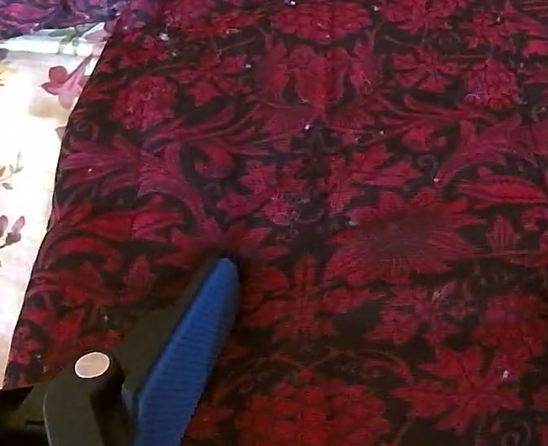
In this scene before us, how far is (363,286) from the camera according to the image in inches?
4.22

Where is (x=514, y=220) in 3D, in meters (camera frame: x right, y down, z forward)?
(0.057, 0.001, 0.110)

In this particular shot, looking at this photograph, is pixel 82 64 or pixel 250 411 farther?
pixel 82 64

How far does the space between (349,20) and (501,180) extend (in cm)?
6.7

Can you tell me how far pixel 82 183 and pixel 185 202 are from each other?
29 millimetres

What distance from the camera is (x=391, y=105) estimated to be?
4.96 inches

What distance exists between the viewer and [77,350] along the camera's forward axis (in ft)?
0.342

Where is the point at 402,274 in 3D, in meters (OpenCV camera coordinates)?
(0.027, 0.011, 0.107)

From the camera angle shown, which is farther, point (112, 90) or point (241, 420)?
point (112, 90)

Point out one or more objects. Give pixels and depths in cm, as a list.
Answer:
- dark red floral long-sleeved sweater (452, 96): 12.6 cm

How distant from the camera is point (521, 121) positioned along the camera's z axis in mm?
121

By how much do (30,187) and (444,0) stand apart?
14.2 centimetres

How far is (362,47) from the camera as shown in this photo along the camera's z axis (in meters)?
0.136

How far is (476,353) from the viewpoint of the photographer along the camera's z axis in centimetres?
9.8

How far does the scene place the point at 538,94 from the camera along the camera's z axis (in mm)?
124

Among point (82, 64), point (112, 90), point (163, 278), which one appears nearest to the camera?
point (163, 278)

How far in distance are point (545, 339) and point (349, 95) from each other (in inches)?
3.09

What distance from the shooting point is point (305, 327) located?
0.105 meters
